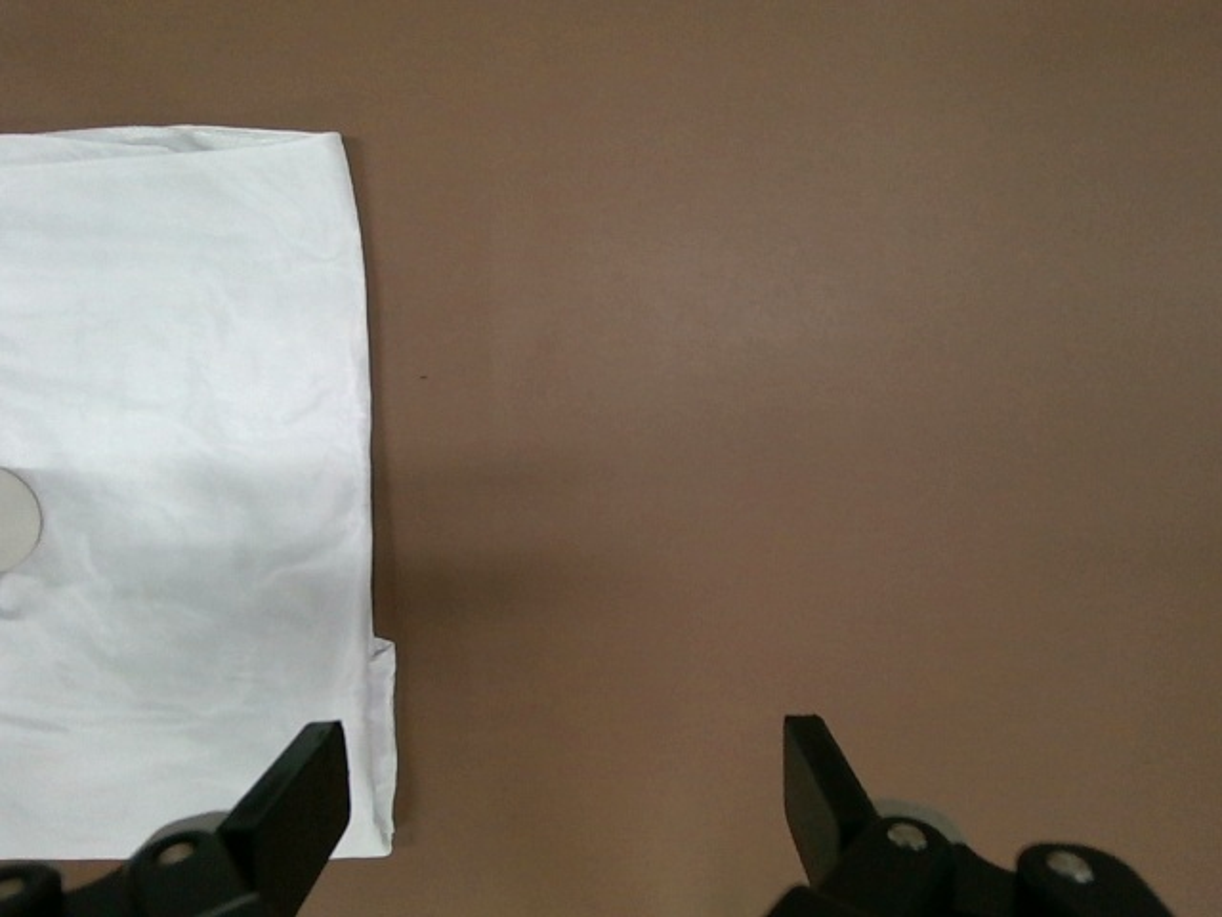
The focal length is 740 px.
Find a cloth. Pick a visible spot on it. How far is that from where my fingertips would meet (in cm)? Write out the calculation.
Where the fingertips would meet: at (567, 730), depth ≈ 16.4 cm
Cloth: at (184, 344), depth ≈ 58.6 cm
Forward = object depth − fingertip depth = 58.6 − 16.4 = 42.2 cm
Right of the fingertips ≈ -33.4 cm
Down from the fingertips ≈ -15.3 cm
Distance = √(forward² + right² + down²) = √(42.2² + (-33.4)² + (-15.3)²) = 56.0 cm
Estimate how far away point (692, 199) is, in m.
0.584
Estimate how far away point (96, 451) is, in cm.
59.1
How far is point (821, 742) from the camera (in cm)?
13.2
